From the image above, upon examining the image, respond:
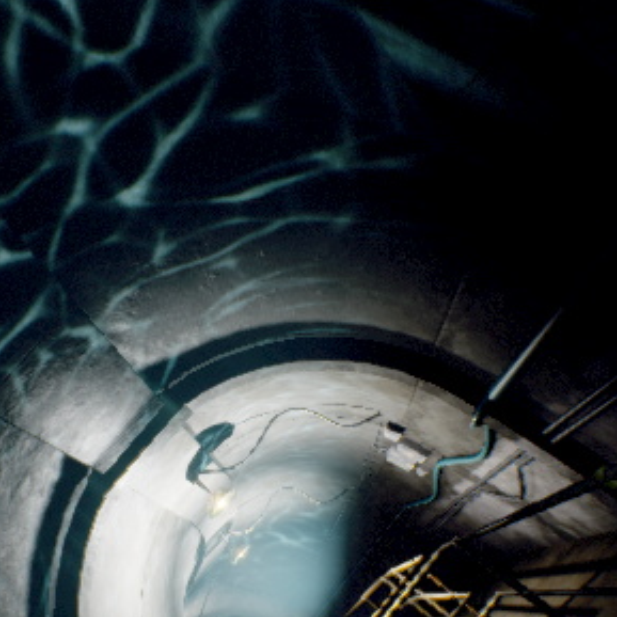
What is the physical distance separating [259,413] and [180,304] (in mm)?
3368

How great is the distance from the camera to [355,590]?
44.5 feet

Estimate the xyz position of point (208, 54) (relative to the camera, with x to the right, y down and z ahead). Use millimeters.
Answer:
(-442, -1044, 3084)

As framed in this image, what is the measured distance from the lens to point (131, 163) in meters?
3.45

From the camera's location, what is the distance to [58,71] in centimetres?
281

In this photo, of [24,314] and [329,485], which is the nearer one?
[24,314]

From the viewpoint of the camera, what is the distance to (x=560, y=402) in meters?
5.32

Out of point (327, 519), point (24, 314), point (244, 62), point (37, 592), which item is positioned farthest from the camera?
point (327, 519)

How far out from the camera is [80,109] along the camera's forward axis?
3.02m

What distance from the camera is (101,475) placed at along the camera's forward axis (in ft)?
18.4

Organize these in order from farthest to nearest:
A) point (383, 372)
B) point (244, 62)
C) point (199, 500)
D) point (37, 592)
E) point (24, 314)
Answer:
1. point (199, 500)
2. point (383, 372)
3. point (37, 592)
4. point (24, 314)
5. point (244, 62)

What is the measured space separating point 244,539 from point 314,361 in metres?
8.27

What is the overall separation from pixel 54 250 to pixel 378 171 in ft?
5.81

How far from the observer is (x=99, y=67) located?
2891mm

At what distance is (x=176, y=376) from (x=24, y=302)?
2.52 m

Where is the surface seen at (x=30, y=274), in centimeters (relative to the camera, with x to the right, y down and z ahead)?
(-141, -16, 339)

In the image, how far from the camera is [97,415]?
4878 mm

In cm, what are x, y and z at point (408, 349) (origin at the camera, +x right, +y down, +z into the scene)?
(84, 39, 602)

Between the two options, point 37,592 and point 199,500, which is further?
point 199,500

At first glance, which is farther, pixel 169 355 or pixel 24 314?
pixel 169 355

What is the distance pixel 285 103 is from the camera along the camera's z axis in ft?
11.1

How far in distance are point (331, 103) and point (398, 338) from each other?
2837 millimetres

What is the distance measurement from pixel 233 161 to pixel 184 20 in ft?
2.74
